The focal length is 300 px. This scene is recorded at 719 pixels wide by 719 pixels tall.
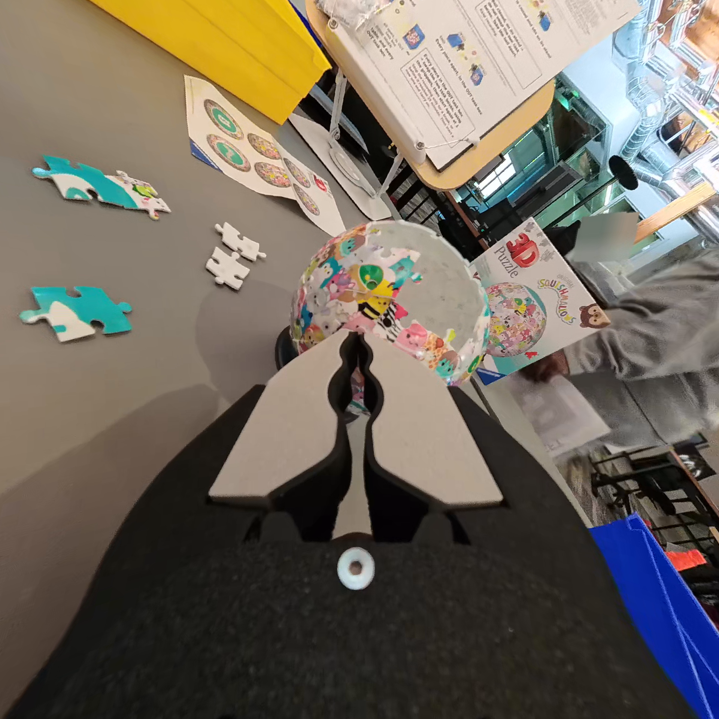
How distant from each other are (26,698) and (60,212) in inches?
8.14

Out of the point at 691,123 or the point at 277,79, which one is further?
the point at 691,123

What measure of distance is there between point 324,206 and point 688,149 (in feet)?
20.67

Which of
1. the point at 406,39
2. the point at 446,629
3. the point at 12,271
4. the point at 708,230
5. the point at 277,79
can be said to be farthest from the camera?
the point at 708,230

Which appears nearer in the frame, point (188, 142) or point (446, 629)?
point (446, 629)

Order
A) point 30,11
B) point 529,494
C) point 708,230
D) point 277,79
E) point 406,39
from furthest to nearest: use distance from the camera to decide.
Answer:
point 708,230
point 406,39
point 277,79
point 30,11
point 529,494

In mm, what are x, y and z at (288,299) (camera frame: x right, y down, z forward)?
(-61, -52, 260)

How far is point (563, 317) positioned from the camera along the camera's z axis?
0.44m

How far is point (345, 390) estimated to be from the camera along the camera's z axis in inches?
4.23

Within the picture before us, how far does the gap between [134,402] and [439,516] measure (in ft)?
0.47

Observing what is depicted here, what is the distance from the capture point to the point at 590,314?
424 mm

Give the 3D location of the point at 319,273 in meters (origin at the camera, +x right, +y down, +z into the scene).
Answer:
(-0.021, -0.046, 0.160)

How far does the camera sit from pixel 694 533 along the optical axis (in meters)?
3.78

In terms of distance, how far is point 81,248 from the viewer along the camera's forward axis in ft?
0.52

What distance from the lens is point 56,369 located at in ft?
0.41

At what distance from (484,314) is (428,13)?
525 mm

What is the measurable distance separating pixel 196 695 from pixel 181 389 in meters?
0.14

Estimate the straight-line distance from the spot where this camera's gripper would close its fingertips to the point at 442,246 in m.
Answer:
0.07

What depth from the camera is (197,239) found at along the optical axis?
0.22 m

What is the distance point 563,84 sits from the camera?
4.30 metres

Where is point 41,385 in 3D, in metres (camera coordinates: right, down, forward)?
(-0.126, 0.011, 0.120)

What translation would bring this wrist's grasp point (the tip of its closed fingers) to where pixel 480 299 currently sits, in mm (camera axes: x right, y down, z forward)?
(64, -21, 16)

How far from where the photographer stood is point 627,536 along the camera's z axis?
0.30 metres

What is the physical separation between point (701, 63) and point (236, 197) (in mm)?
5562

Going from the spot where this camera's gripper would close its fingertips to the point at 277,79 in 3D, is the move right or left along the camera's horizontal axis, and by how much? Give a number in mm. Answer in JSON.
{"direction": "left", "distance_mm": 107}

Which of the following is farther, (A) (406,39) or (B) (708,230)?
(B) (708,230)

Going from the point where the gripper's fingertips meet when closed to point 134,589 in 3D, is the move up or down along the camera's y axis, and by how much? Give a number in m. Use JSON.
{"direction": "down", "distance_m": 0.048}
